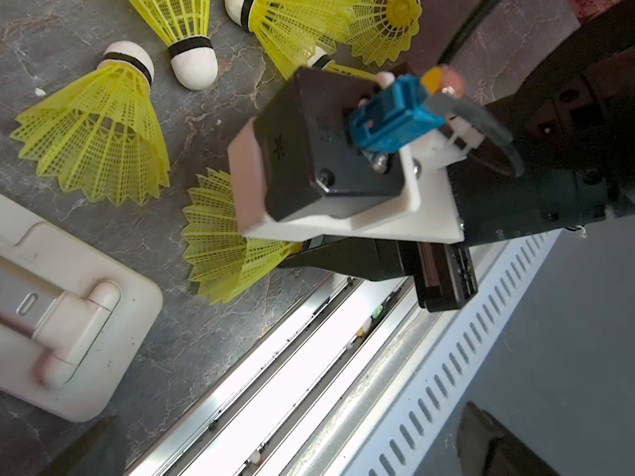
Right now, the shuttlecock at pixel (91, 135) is 17.0 cm from the gripper tips.
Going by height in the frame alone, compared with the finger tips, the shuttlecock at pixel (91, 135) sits higher.
